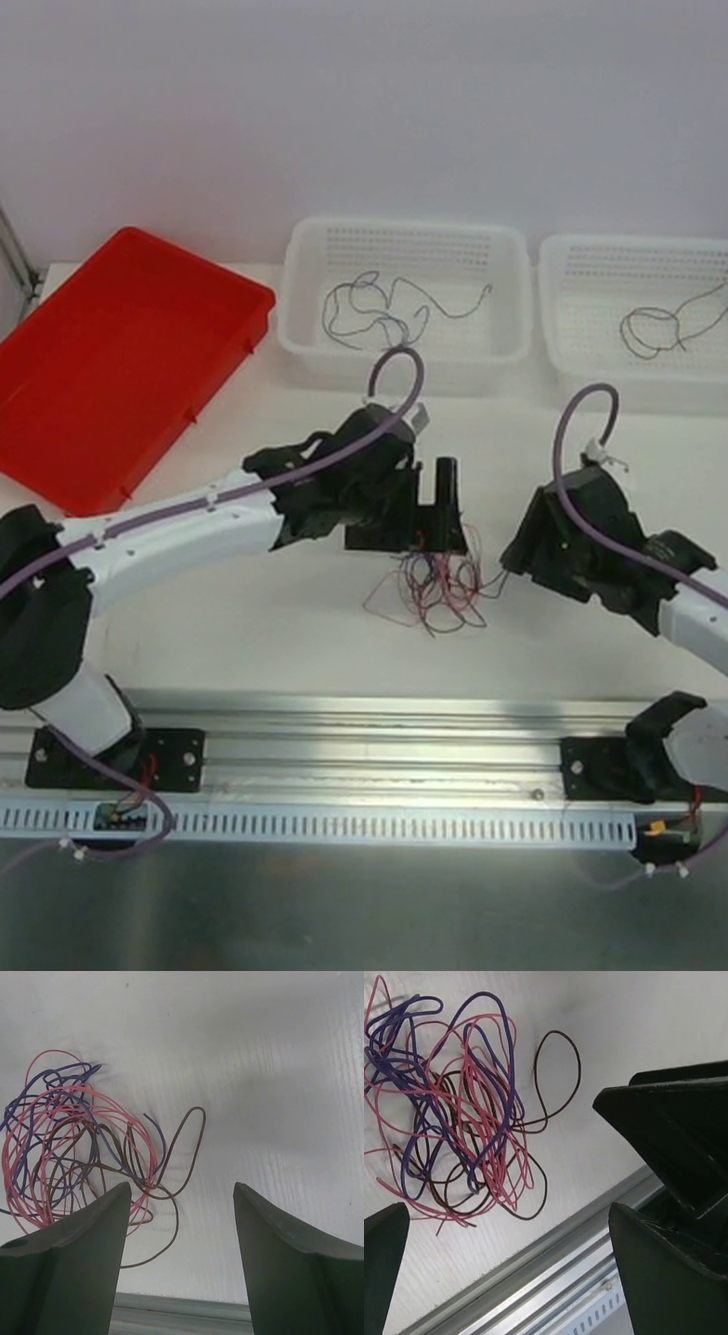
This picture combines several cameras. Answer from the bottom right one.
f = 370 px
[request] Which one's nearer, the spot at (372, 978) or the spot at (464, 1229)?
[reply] I'd say the spot at (372, 978).
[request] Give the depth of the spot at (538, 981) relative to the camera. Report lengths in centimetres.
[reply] Estimated at 25.3 centimeters.
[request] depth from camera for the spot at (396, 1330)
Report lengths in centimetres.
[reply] It's about 26.2 centimeters away.
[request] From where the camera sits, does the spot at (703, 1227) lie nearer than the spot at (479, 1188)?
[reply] No
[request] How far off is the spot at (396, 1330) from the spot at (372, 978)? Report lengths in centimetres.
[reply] The distance is about 24.4 centimeters.
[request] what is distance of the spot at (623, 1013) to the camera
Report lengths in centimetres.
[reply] Around 30.6 centimeters.
